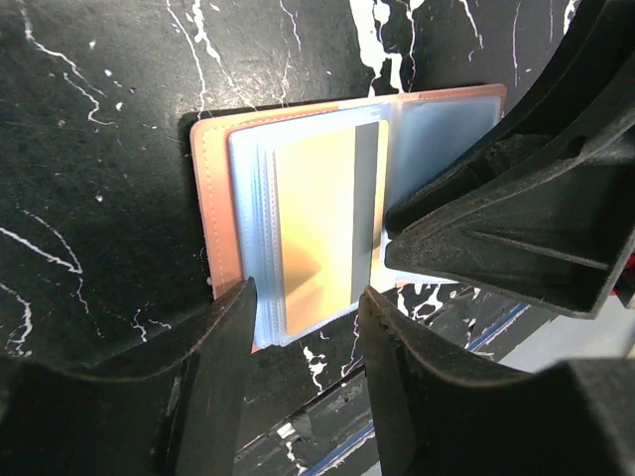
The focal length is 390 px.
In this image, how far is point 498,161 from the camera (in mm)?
156

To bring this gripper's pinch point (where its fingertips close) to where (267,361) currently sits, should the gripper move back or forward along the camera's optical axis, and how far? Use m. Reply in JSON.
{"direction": "forward", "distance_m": 0.046}

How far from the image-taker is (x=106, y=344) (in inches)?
5.71

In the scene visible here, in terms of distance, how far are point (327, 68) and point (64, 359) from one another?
0.143 meters

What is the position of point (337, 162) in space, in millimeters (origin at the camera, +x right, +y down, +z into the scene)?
(11, -32, 157)

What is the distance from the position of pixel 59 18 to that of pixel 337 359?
0.197 meters

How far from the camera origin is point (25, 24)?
96mm

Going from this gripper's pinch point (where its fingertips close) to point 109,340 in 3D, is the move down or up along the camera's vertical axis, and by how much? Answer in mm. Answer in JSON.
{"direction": "down", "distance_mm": 19}

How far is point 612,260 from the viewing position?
0.430 ft

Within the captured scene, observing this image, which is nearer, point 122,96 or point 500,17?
point 122,96

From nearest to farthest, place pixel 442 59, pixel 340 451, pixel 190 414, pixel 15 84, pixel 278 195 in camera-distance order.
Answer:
pixel 190 414
pixel 15 84
pixel 278 195
pixel 442 59
pixel 340 451

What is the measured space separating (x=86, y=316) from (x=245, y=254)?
60 mm

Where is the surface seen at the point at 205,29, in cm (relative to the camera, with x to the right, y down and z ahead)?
(-3.2, -6.4, 11.7)

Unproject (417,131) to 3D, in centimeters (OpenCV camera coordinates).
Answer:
(4.7, -4.9, 17.2)

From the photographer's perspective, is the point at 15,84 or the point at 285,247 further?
the point at 285,247

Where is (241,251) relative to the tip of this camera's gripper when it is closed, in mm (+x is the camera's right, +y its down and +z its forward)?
(-25, -15, 5)

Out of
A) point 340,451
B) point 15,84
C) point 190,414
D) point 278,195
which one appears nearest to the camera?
point 190,414

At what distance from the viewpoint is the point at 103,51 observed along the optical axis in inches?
4.18

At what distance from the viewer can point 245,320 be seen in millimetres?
123

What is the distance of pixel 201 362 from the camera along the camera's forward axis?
7.7 cm

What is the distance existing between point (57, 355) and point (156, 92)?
0.098 metres

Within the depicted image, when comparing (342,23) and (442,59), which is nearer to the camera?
(342,23)

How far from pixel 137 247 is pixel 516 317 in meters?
0.321

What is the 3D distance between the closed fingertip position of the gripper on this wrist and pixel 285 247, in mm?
21

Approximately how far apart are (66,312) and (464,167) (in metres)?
0.163

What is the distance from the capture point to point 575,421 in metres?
0.032

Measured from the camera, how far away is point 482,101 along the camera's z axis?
18.8 centimetres
